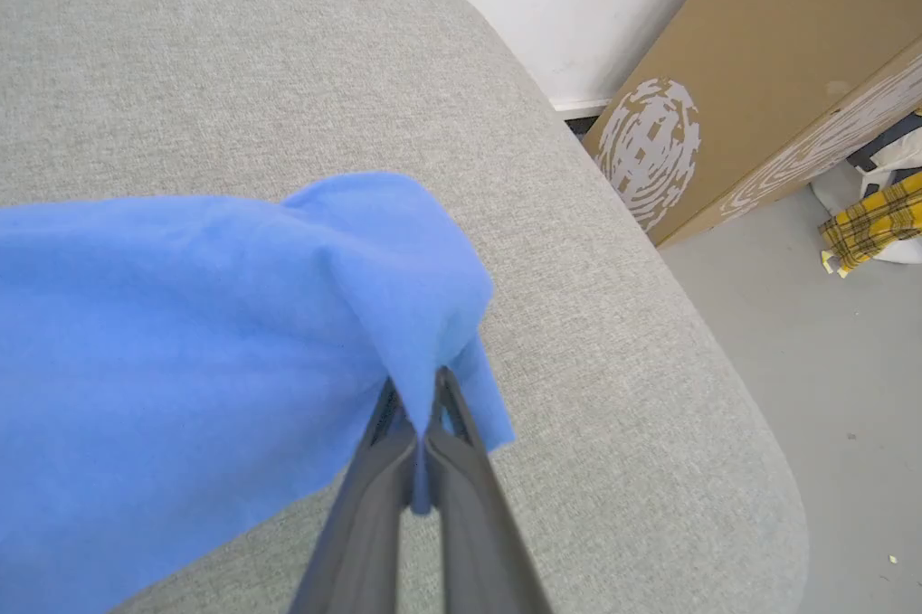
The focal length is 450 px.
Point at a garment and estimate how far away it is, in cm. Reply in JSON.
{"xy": [124, 355], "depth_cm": 13.9}
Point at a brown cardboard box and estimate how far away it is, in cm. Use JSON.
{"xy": [772, 80], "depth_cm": 56.3}
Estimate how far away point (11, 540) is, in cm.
11.7
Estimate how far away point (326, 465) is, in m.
0.151
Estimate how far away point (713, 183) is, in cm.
66.6
